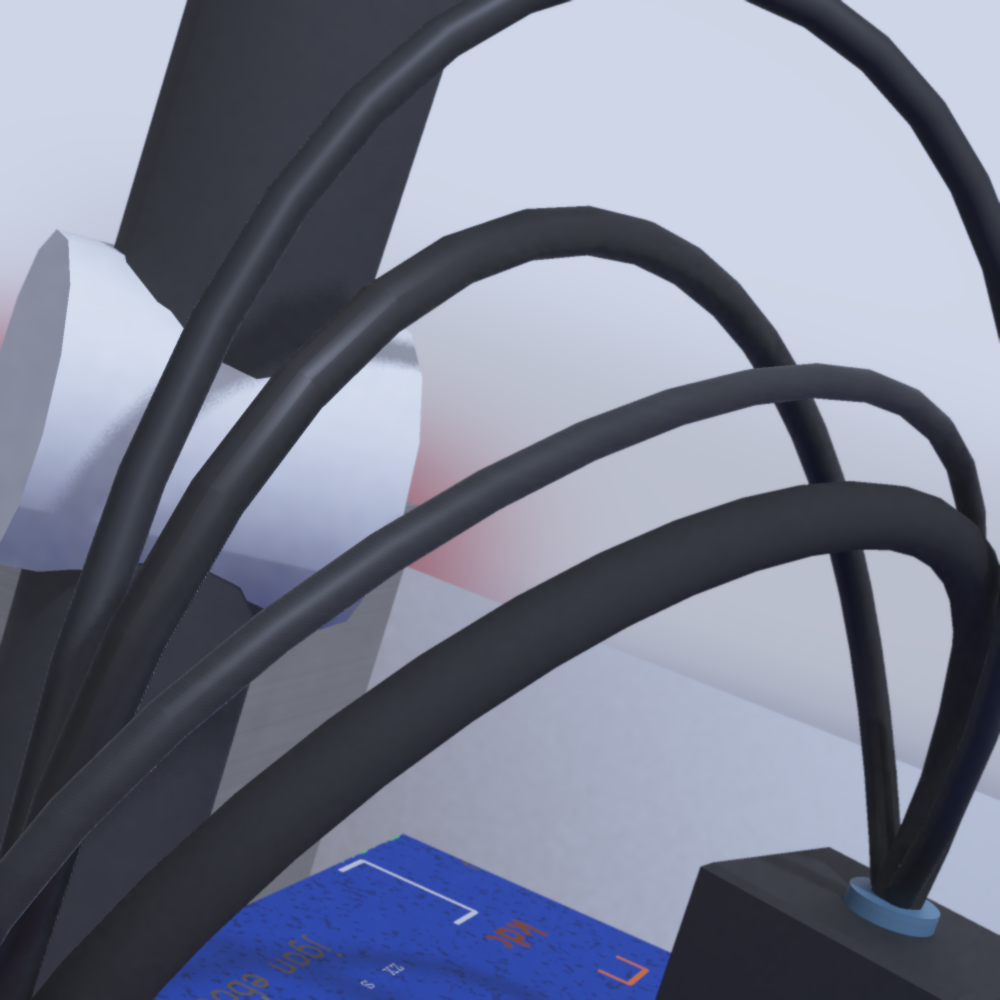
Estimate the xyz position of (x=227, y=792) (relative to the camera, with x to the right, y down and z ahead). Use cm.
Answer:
(-25.0, 26.8, 190.1)

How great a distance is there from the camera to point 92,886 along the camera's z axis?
1.494 ft

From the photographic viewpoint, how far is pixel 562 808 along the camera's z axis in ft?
11.48

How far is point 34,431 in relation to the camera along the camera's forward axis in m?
0.42

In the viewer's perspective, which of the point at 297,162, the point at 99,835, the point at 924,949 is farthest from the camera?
the point at 924,949

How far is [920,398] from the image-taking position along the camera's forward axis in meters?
0.42

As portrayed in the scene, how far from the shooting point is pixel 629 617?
348 millimetres

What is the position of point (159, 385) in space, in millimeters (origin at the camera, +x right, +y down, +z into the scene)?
(-56, -19, 341)

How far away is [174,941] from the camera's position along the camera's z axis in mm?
304

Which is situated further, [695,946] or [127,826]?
[695,946]

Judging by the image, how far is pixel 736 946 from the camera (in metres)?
0.53

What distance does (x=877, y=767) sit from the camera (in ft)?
1.80

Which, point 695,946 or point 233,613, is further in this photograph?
point 695,946

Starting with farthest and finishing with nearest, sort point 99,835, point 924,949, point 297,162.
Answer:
point 924,949
point 99,835
point 297,162

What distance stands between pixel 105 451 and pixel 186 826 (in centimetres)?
9.5

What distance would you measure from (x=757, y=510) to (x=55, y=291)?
0.526ft

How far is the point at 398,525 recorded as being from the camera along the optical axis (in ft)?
0.94

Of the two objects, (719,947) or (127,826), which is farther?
(719,947)

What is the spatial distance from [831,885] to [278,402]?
30.2 centimetres

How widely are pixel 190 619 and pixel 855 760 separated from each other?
4.18 m

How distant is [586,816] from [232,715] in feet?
10.09

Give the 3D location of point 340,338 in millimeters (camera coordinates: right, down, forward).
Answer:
(-23, -24, 303)

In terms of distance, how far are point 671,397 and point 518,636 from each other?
4.5 centimetres
